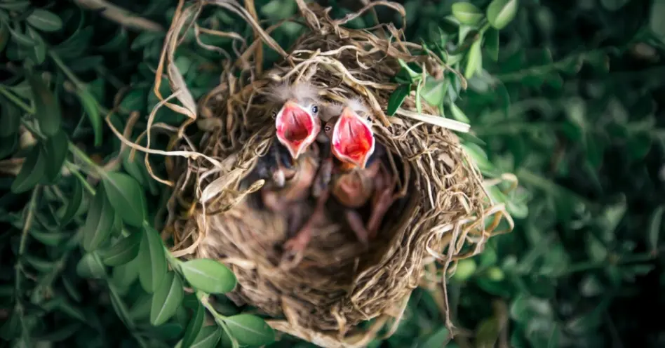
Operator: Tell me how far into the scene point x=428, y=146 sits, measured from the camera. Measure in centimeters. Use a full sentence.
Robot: The distance from the camera to point x=428, y=146 comes out to 23.4 centimeters.
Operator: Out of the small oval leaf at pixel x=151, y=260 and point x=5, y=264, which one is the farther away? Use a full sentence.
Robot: Of the two, the small oval leaf at pixel x=151, y=260 and point x=5, y=264, the farther is point x=5, y=264.
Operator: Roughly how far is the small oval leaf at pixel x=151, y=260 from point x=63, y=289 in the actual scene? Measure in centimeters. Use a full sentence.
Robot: The direct distance between the small oval leaf at pixel x=151, y=260 and point x=63, y=289 works out to 9.9 centimeters.
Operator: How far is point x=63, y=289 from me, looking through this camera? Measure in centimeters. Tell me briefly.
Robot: Point x=63, y=289 has a depth from the camera of 27.8 centimeters.
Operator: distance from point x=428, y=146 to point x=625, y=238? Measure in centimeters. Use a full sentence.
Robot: A straight line from point x=428, y=146 to point x=625, y=238 would be 12.0 centimeters long.
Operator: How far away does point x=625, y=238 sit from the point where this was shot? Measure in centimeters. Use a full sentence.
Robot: In this image, the depth of point x=625, y=238 is roughly 28.9 centimeters.
